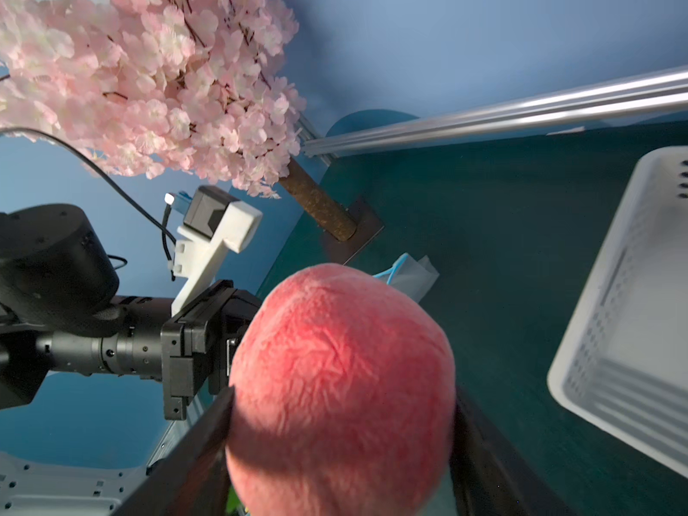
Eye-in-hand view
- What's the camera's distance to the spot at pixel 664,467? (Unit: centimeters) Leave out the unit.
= 26.2
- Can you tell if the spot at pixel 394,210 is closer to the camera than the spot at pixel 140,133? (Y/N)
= N
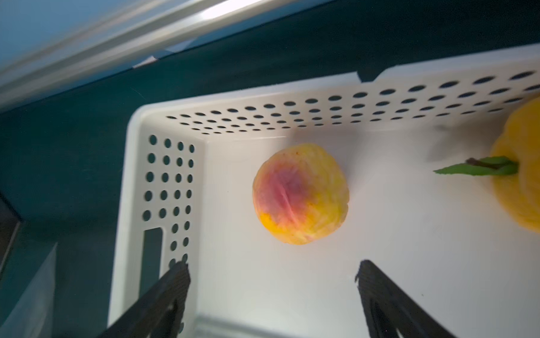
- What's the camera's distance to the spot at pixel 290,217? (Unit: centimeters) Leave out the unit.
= 12.9
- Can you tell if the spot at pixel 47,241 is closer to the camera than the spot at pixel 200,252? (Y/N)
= N
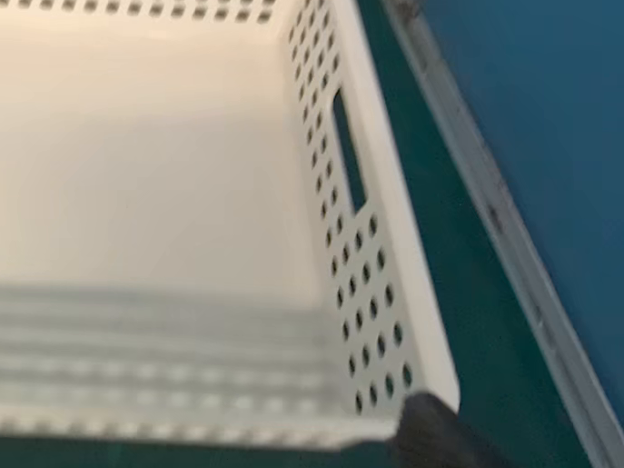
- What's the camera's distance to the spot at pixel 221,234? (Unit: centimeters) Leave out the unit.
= 35.2
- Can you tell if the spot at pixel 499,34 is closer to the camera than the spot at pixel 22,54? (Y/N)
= N
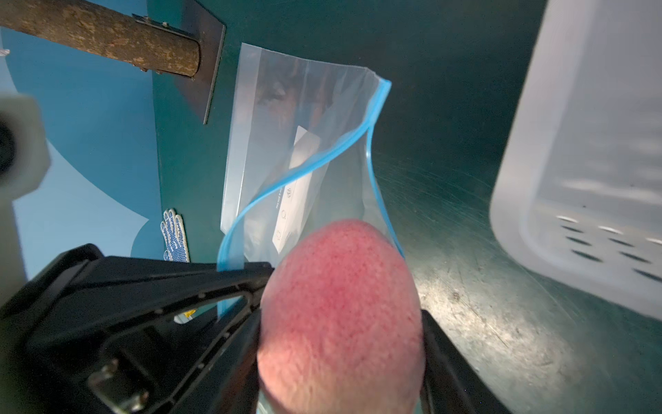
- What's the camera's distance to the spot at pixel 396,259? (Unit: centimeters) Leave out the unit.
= 8.5
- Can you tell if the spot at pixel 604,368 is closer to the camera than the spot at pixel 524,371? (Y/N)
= Y
